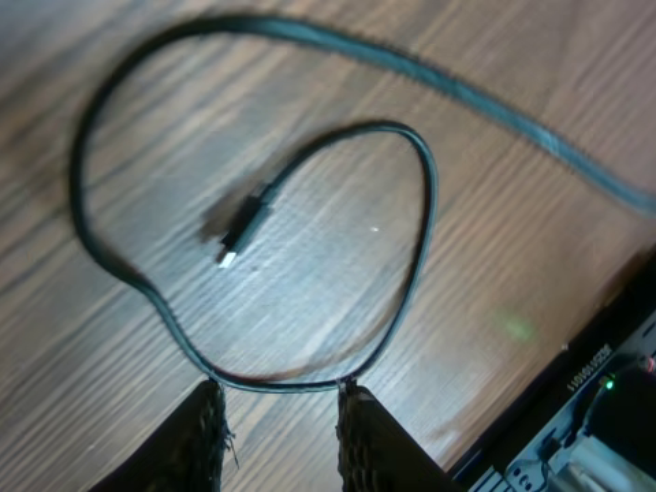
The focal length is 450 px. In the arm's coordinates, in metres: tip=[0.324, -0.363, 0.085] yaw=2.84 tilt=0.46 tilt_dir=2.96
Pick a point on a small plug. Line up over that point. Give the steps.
Small plug: at (252, 213)
Where the gripper would land: (182, 248)
Error right in the image ≈ 0.029 m
Error up in the image ≈ 0.011 m
Image right, in the arm's axes = (cos(yaw), sin(yaw)) = (cos(2.84), sin(2.84)) = (-0.955, 0.297)
Image up, in the arm's axes = (-sin(yaw), cos(yaw)) = (-0.297, -0.955)
Move = error right × image right + error up × image up = 0.029 × (-0.955, 0.297) + 0.011 × (-0.297, -0.955) = (-0.031, -0.002) m
Target = tip + move = (0.324, -0.363) + (-0.031, -0.002) = (0.293, -0.365) m
Length of the move = √((-0.031)² + (-0.002)²) = 0.031 m
Lined up to begin with (within 0.02 m)? 0.031 ≥ 0.02, so no
